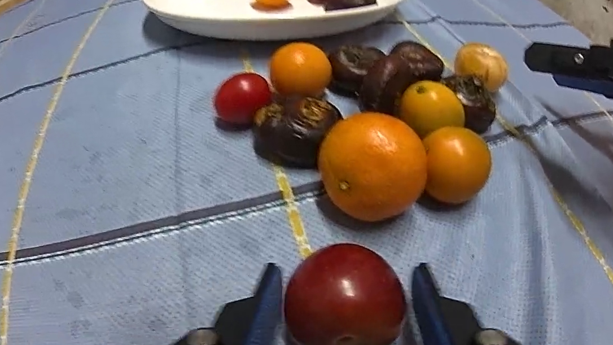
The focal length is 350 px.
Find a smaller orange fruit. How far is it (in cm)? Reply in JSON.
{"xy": [456, 165], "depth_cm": 14.9}
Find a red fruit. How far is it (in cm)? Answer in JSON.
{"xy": [345, 300], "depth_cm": 10.1}
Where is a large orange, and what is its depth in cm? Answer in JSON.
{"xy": [372, 166], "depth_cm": 13.1}
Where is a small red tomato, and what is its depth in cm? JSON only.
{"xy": [242, 97], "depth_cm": 17.3}
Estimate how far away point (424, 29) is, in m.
0.307
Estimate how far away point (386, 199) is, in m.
0.135
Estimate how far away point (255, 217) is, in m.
0.154
